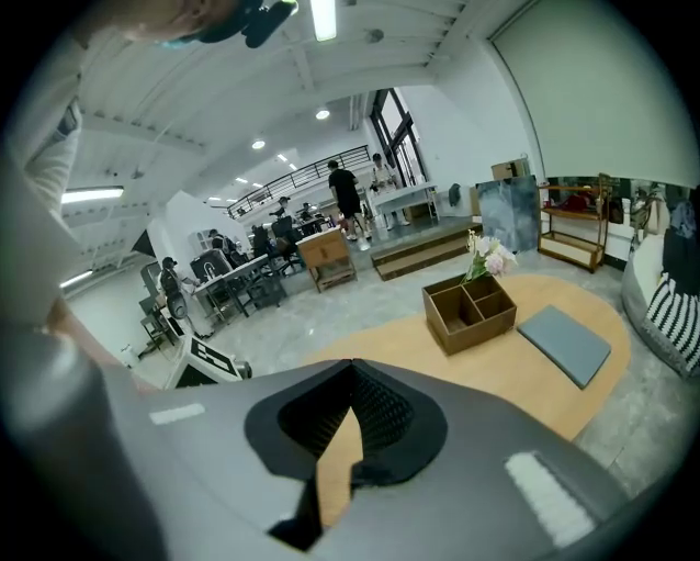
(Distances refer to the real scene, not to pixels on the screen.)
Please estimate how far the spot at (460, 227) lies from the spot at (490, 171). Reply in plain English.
The real-world distance between the spot at (460, 227) and the spot at (490, 171) is approximately 0.87 meters.

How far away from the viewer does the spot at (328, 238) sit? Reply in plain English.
The depth of the spot at (328, 238) is 1.98 meters.

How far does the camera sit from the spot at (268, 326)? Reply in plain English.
The photo places the spot at (268, 326) at a depth of 1.87 meters.

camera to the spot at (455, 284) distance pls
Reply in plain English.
The camera sees the spot at (455, 284) at a depth of 0.43 meters.

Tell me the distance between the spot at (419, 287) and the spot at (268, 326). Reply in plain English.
The distance separating the spot at (419, 287) and the spot at (268, 326) is roughly 1.76 meters.

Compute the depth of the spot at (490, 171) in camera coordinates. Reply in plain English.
The depth of the spot at (490, 171) is 1.50 meters.

